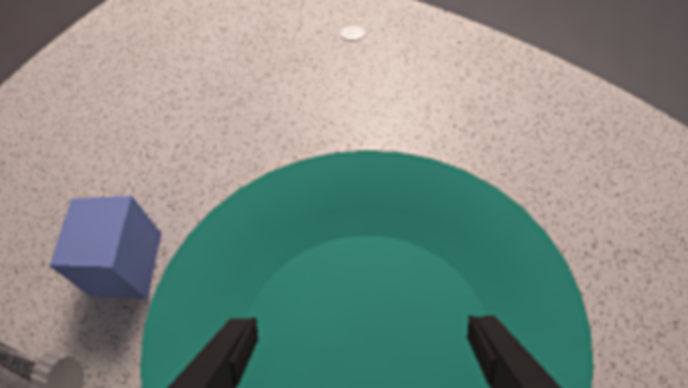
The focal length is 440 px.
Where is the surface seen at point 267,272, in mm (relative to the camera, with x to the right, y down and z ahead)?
(-47, 48, 263)

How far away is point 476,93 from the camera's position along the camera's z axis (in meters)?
0.34

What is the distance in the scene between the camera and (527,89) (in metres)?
0.34

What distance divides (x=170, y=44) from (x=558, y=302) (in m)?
0.42

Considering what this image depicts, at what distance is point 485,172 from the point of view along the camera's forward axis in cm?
30.0

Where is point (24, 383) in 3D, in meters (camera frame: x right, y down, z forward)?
(-0.220, 0.127, 0.230)

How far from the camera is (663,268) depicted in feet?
0.81

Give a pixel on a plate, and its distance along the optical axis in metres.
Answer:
[365, 357], 0.232 metres

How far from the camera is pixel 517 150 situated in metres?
0.31

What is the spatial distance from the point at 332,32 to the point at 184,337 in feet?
0.98

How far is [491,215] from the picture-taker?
10.23 inches

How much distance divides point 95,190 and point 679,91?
2.11 metres

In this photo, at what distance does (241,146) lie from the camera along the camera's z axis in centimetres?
32.8

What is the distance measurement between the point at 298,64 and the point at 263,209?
16.2 cm

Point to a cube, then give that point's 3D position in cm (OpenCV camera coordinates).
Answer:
[107, 247], at (-13.6, 3.0, 22.9)

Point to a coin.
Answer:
(353, 34)

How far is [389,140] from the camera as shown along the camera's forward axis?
321mm

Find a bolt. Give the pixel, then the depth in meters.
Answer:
(48, 379), 0.198 meters
